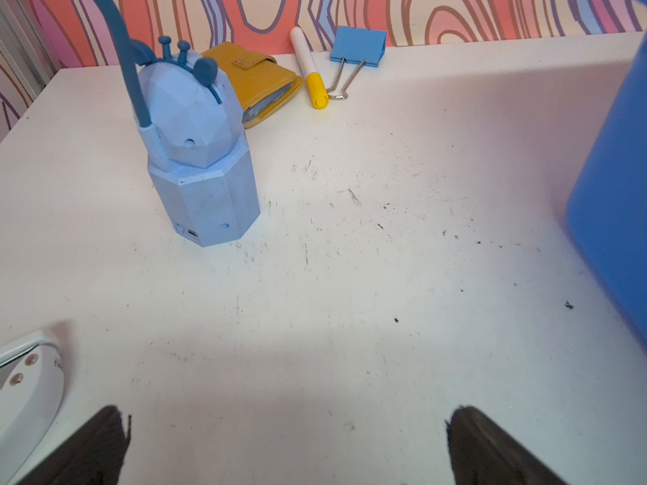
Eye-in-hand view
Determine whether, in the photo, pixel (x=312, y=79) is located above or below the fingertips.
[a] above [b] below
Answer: [a]
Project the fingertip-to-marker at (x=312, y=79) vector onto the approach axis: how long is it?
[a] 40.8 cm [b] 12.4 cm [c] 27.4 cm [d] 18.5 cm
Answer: [c]
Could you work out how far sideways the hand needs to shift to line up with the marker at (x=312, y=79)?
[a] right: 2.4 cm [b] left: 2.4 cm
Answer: [a]
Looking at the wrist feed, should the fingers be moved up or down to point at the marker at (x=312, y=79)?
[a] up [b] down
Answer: [a]
